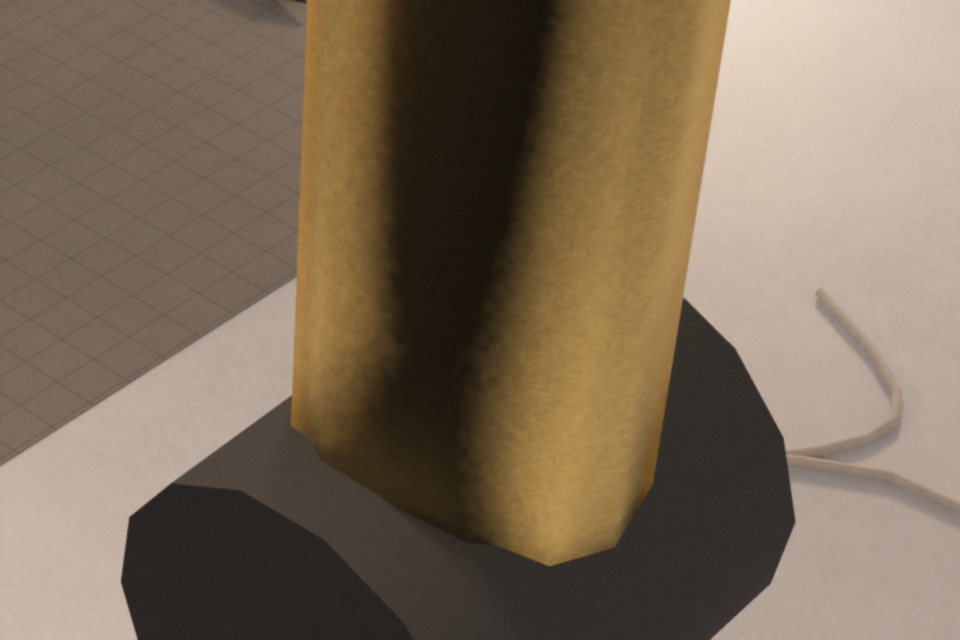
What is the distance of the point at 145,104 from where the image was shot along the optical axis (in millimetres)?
933

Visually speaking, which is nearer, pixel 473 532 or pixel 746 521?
pixel 473 532

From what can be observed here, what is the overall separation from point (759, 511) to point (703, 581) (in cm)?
2.0

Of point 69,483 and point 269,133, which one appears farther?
point 269,133

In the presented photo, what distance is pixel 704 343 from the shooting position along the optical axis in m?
0.561

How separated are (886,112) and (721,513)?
395 millimetres

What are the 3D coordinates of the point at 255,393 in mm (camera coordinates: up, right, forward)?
(-21, -64, 817)

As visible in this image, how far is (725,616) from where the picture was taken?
57.7 centimetres

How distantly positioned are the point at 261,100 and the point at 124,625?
245mm

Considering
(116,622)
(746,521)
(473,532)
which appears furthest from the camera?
(116,622)

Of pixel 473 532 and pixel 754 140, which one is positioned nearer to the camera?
pixel 473 532

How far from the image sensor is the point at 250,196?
0.892m

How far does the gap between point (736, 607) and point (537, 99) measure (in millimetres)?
166

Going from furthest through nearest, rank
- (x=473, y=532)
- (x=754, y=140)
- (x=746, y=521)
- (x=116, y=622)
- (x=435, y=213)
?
(x=754, y=140) > (x=116, y=622) > (x=746, y=521) > (x=473, y=532) > (x=435, y=213)

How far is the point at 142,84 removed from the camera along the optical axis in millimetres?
943

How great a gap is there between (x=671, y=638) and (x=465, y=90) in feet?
0.485

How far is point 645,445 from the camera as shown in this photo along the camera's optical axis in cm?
52.7

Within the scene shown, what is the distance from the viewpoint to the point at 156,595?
0.557 meters

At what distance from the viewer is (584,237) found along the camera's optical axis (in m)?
0.471

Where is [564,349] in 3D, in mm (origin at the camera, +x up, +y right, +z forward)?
(-5, 14, 488)

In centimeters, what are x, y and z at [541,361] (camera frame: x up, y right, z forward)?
(-0.7, 1.1, 48.9)

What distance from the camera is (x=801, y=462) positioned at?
78.8 centimetres
